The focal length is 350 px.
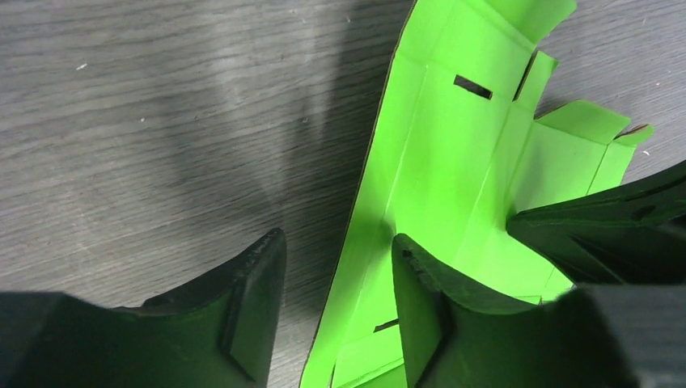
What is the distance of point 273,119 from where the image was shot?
0.450 ft

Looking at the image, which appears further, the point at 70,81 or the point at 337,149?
the point at 337,149

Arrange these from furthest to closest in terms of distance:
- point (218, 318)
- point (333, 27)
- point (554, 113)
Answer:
1. point (554, 113)
2. point (333, 27)
3. point (218, 318)

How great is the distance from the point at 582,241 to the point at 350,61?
14.2cm

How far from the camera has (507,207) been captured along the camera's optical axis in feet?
0.677

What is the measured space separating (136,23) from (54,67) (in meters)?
0.027

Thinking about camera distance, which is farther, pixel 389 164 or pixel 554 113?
pixel 554 113

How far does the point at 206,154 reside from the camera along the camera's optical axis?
0.431ft

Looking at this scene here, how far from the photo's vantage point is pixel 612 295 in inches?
1.32

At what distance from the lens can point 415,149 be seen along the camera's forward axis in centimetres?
15.3

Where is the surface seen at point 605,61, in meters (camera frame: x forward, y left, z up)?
(0.204, -0.155, 0.079)

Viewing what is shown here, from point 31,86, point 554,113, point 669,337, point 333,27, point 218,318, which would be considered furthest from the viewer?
point 554,113

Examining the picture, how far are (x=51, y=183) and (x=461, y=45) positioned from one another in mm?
161

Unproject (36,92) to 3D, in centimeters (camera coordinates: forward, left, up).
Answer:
(10.5, 9.3, 3.2)

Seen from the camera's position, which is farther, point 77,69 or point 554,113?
point 554,113

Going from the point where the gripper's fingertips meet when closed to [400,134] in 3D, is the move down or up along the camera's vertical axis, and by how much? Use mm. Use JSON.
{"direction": "up", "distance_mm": 43}

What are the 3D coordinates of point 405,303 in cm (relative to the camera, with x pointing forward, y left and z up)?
(10.8, -2.0, -3.3)

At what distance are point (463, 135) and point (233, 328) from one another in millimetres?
138

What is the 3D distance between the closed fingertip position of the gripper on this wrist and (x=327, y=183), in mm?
25

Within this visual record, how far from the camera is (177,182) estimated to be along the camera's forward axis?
13.0 cm

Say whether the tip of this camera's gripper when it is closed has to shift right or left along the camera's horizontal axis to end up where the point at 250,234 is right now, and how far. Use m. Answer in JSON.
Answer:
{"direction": "left", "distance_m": 0.037}

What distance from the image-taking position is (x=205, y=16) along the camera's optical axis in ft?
0.381

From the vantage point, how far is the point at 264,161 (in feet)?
0.464

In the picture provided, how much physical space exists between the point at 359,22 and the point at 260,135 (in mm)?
60

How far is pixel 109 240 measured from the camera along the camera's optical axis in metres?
0.127

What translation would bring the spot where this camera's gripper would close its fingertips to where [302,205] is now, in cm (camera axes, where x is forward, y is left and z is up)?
(0.6, 1.5, 1.4)

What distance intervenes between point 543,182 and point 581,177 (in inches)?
1.40
